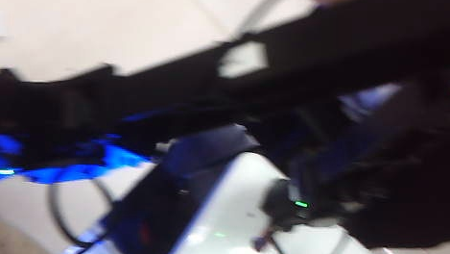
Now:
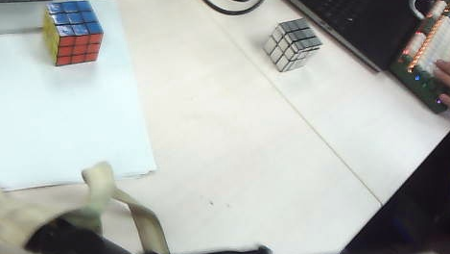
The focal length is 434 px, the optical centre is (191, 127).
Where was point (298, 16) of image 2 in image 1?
out of view
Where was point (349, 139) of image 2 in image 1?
[226, 0]
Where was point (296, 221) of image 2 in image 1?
hidden
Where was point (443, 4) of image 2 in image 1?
out of view
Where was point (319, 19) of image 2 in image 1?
out of view
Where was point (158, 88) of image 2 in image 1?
out of view
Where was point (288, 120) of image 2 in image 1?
out of view
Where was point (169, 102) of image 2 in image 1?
out of view
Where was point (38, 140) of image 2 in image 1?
out of view
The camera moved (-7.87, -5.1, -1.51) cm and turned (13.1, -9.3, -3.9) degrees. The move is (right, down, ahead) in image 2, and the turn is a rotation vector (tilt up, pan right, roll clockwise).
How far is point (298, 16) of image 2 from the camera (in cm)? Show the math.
In image 1: out of view, so can't triangulate
Depth by eye: about 82.2 cm
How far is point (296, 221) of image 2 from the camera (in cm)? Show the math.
In image 1: hidden, so can't triangulate
Depth by eye: about 57.9 cm
